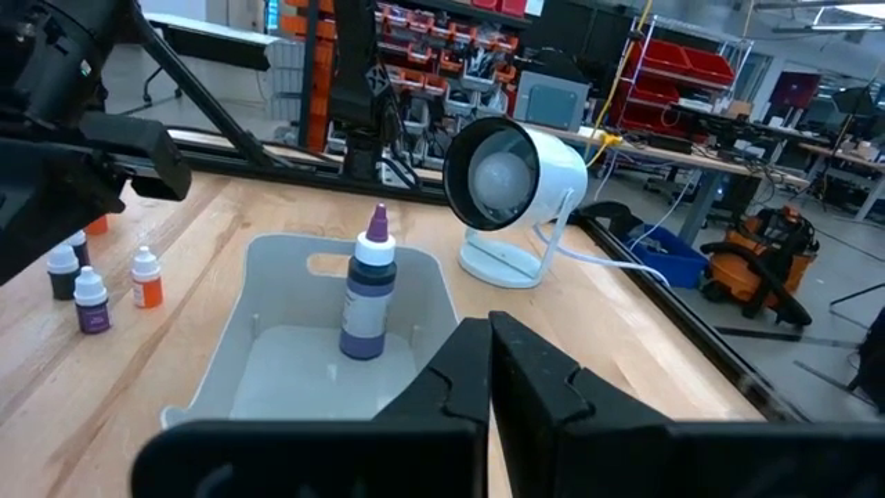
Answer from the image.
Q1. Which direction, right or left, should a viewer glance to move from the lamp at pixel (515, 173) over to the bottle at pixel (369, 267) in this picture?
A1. Left.

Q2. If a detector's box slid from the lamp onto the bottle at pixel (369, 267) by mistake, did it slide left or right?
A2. Left.

